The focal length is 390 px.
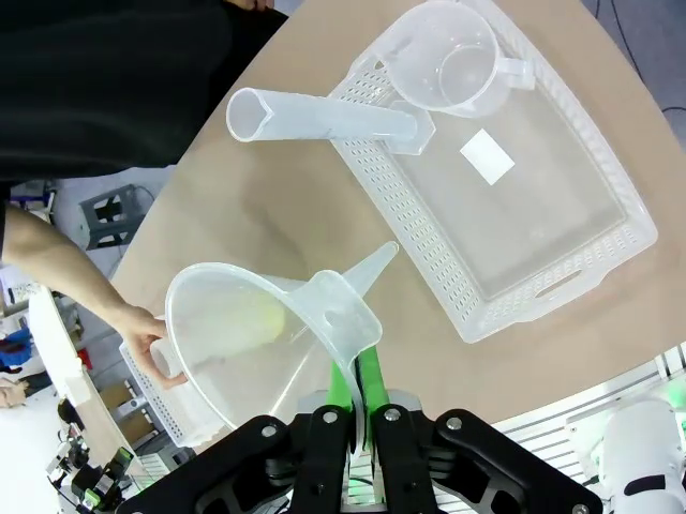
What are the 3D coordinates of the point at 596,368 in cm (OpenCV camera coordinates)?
(28.7, 12.1, 36.7)

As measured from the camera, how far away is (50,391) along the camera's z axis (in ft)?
11.031

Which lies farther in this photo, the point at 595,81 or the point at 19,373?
the point at 19,373

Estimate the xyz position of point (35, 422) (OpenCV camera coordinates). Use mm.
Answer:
(-3426, 1773, 3035)

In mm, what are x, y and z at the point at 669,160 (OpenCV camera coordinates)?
(318, -100, 274)

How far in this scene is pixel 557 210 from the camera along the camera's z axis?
354mm

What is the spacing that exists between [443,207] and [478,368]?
0.662ft

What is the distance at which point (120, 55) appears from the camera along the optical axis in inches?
16.34

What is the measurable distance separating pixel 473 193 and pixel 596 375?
25.6 centimetres

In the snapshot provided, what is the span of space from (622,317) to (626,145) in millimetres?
180

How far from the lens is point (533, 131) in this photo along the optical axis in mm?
347

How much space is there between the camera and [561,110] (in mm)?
326

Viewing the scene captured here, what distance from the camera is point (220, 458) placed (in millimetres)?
84

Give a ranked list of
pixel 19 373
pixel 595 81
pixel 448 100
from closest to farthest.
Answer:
pixel 595 81 → pixel 448 100 → pixel 19 373

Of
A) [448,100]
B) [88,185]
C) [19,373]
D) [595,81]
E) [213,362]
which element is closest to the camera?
[213,362]

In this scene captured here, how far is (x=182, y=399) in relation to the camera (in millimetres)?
867

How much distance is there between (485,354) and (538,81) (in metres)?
0.314

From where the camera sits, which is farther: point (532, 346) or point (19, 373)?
point (19, 373)

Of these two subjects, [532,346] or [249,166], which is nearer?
[532,346]

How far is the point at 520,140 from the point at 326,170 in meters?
0.243

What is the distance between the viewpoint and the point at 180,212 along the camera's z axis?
0.670 metres

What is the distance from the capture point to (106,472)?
0.470 m

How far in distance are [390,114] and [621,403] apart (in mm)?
531
